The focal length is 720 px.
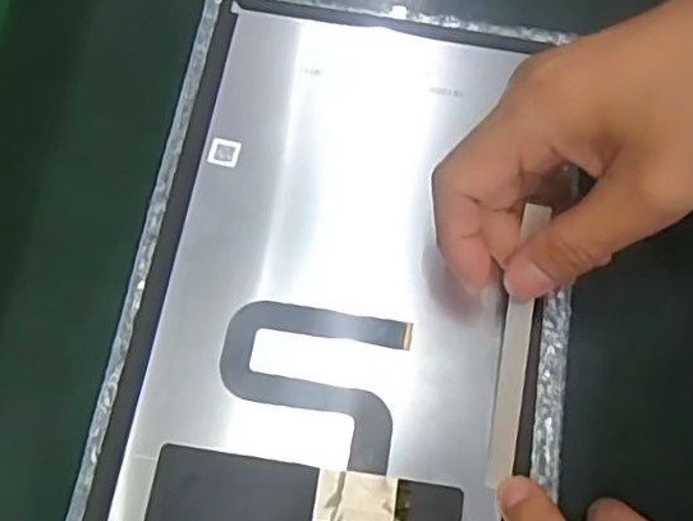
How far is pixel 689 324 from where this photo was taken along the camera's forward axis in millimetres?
304

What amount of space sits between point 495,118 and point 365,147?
0.089m

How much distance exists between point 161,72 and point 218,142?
56 millimetres

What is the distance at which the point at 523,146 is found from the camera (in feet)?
0.800

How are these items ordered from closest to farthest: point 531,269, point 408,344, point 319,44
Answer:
point 531,269 → point 408,344 → point 319,44

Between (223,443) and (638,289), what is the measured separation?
18.5cm

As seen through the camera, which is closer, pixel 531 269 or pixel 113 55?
pixel 531 269

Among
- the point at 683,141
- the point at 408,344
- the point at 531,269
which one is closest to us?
the point at 683,141

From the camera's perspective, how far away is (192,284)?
300mm

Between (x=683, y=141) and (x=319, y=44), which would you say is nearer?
(x=683, y=141)

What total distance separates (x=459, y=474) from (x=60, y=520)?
0.500 feet

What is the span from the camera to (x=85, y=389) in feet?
0.957

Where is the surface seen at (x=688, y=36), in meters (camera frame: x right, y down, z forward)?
(0.113, -0.074, 0.237)

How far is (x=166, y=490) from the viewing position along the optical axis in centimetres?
27.2

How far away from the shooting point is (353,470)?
274mm

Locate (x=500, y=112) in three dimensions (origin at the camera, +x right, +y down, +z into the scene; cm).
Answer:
(5.3, -5.0, 24.7)

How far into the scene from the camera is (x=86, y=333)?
30.0 centimetres

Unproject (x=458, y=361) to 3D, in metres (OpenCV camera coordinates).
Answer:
(0.045, 0.041, 0.289)

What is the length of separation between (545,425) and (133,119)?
0.228 m

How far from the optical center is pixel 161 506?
270 mm

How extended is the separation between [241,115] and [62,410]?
0.475ft

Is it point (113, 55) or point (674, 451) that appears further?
point (113, 55)

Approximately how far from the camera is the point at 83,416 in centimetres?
28.8
